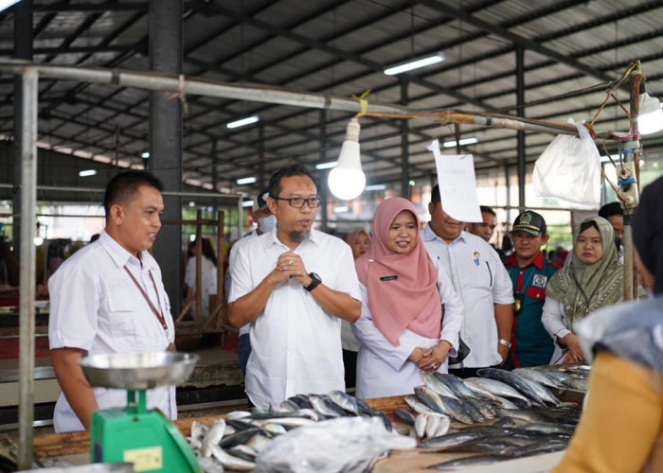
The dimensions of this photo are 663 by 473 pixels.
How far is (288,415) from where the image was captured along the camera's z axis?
2.26 metres

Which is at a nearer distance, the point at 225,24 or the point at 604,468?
the point at 604,468

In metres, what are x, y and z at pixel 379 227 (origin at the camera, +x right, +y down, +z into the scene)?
(0.25, -0.05, 3.54)

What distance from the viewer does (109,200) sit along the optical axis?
2627 mm

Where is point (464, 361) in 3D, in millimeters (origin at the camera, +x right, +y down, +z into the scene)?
(799, 753, 3988)

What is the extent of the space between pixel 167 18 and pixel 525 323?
6512 millimetres

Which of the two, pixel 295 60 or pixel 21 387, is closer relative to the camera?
pixel 21 387

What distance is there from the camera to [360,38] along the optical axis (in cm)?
1524

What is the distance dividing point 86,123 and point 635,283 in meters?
25.8

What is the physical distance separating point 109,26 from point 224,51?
9.54ft

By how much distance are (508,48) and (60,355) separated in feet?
46.0

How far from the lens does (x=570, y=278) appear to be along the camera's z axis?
402 cm

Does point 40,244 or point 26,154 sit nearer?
point 26,154

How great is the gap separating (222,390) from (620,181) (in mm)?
3713

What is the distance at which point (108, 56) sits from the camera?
17.9 m

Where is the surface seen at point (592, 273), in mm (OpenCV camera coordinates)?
(1547, 222, 3939)

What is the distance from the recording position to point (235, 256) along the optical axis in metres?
3.25

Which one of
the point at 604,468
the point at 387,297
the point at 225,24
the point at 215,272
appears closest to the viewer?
the point at 604,468

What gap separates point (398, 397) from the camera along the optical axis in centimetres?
279

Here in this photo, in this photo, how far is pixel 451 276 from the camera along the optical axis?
4.07m

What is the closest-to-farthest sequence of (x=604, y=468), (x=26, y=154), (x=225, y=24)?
(x=604, y=468) → (x=26, y=154) → (x=225, y=24)

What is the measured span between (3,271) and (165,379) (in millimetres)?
9049

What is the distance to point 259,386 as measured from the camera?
3.10 m
